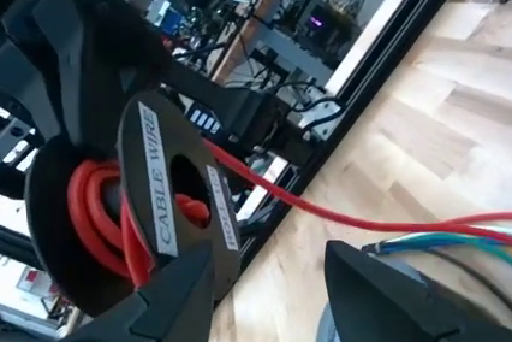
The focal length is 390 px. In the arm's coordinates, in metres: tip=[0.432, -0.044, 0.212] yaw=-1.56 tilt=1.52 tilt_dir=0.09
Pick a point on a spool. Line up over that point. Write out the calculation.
Spool: pixel (143, 201)
Going straight down, the gripper lands at: (273, 251)
Error right in the image ≈ -0.004 m
Error up in the image ≈ -0.001 m
Image right, in the arm's axes = (cos(yaw), sin(yaw)) = (cos(-1.56), sin(-1.56)) = (0.011, -1.000)
Image up, in the arm's axes = (-sin(yaw), cos(yaw)) = (1.000, 0.011)
Move = error right × image right + error up × image up = -0.004 × (0.011, -1.000) + (-0.001) × (1.000, 0.011) = (-0.001, 0.004) m
Target = tip + move = (0.432, -0.044) + (-0.001, 0.004) = (0.431, -0.040) m
Distance to move = √((-0.001)² + 0.004²) = 0.004 m
Lined up before moving (within 0.02 m)? 0.004 < 0.02, so yes
